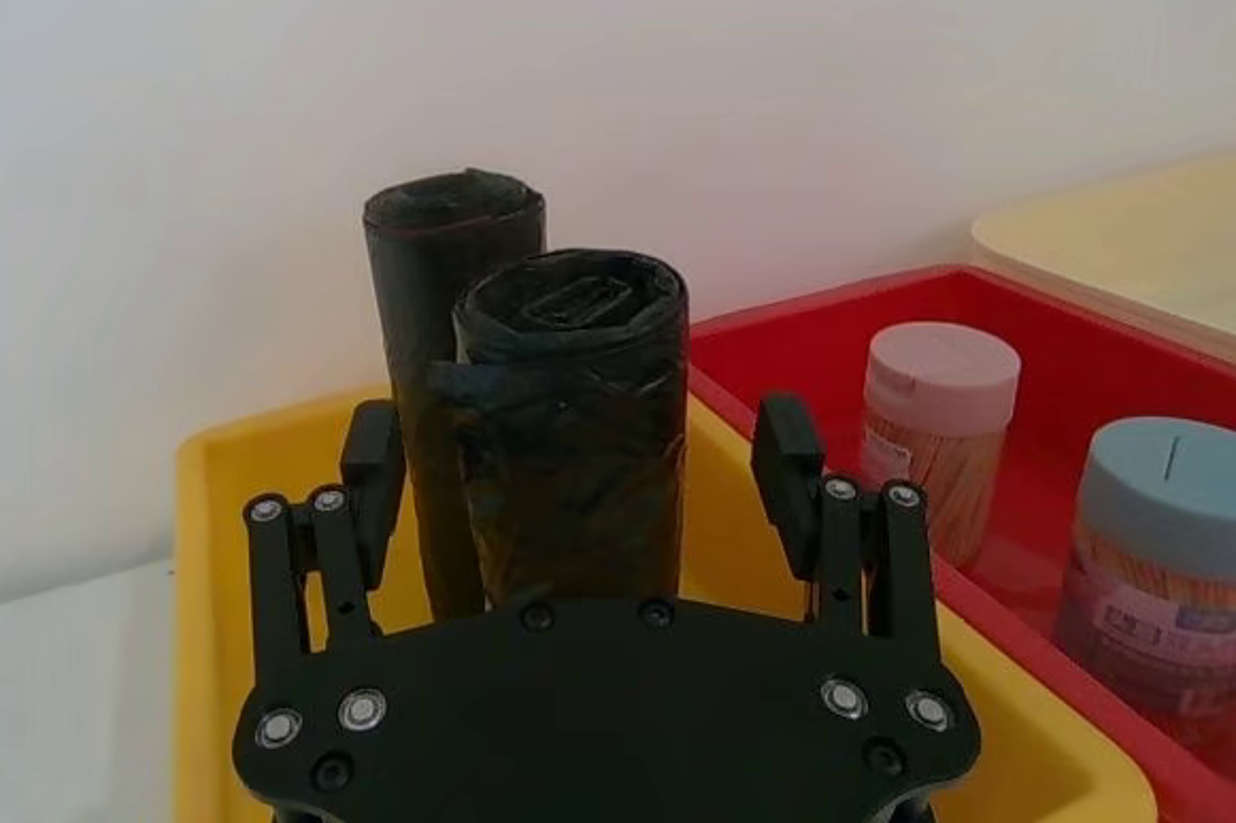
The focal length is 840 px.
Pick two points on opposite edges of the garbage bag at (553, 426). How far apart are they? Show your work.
Actual size ≈ 4.3 cm
Endpoints: (456, 426), (683, 426)
Apparent size = 683 - 456 = 227 px
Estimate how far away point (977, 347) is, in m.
0.289
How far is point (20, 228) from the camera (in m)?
0.269
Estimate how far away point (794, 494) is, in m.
0.154
